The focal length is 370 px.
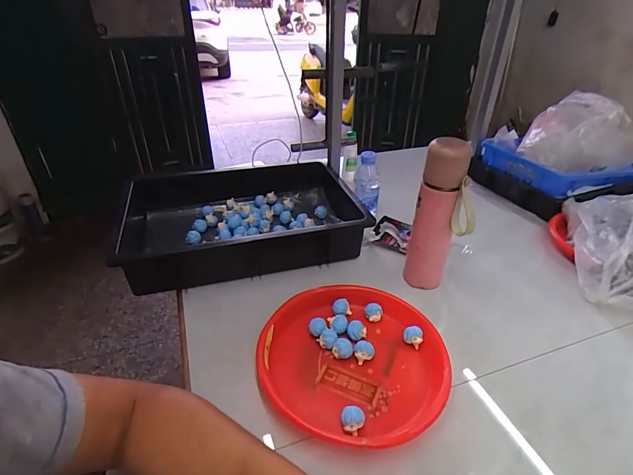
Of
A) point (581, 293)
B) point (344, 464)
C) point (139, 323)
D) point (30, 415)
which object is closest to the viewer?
point (30, 415)

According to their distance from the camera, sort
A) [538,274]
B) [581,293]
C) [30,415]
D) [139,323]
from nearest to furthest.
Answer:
[30,415] < [581,293] < [538,274] < [139,323]

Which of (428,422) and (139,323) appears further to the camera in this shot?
(139,323)

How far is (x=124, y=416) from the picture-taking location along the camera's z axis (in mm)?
379

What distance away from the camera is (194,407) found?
15.38 inches

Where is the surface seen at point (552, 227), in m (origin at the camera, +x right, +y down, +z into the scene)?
(0.508, -0.021, 0.792)

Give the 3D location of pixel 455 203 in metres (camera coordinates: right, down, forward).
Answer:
(0.211, -0.052, 0.559)

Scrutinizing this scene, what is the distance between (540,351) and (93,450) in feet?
1.91

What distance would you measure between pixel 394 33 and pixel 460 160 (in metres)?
1.78

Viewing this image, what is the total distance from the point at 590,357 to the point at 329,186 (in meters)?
0.58

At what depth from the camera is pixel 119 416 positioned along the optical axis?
378 mm

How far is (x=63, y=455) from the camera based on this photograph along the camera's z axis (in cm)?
31.7

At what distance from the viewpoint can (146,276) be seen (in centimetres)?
58.9

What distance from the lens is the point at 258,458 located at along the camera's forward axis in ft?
1.15

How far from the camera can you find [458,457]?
0.41 meters

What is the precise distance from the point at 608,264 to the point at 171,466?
0.67m

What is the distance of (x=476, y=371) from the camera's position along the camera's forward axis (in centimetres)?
51.1

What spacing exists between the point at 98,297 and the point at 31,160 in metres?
0.83

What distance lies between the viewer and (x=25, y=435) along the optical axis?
0.29 meters

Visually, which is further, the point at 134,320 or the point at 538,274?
the point at 134,320

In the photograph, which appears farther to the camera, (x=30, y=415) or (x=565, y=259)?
(x=565, y=259)

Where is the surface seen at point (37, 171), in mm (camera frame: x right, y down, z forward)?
(-1395, -331, 1839)

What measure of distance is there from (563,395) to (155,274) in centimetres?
60.8
